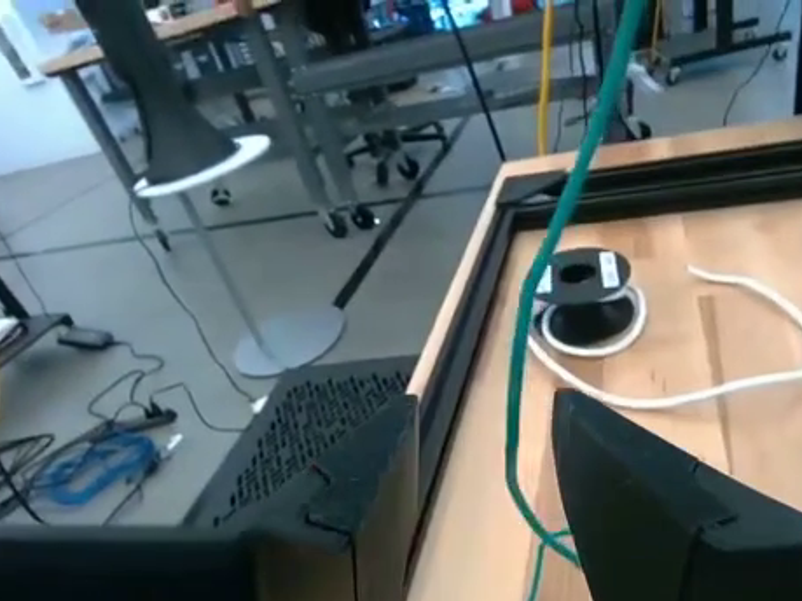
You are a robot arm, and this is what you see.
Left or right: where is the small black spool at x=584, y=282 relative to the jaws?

Should be right.

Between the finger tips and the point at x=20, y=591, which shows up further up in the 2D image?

The finger tips are further up in the 2D image.

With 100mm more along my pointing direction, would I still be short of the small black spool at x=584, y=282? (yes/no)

Yes.

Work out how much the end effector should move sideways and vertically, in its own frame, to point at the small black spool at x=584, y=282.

It's 81mm to the right and 45mm down in the gripper's frame.

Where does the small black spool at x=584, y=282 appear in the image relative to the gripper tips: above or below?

In the image, the small black spool at x=584, y=282 is above the gripper tips.

